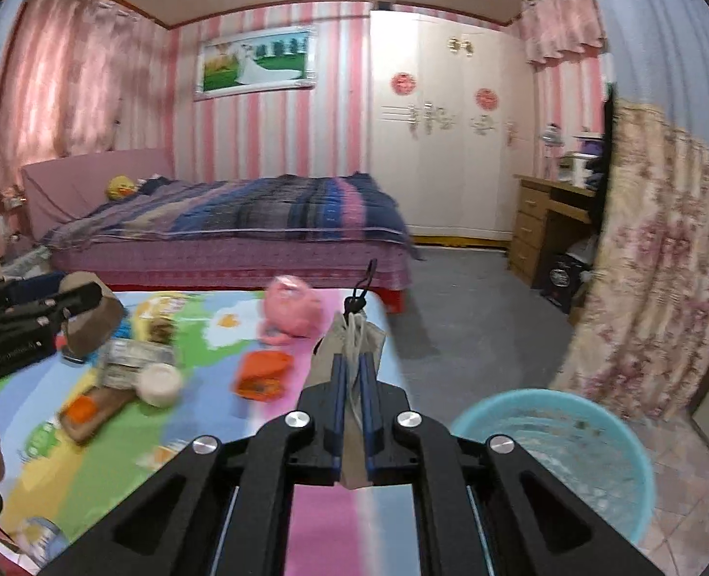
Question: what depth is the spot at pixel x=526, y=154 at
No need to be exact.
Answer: Looks like 7 feet.

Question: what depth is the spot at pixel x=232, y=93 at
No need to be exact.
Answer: Looks like 8 feet.

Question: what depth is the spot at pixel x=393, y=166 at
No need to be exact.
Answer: Looks like 8 feet.

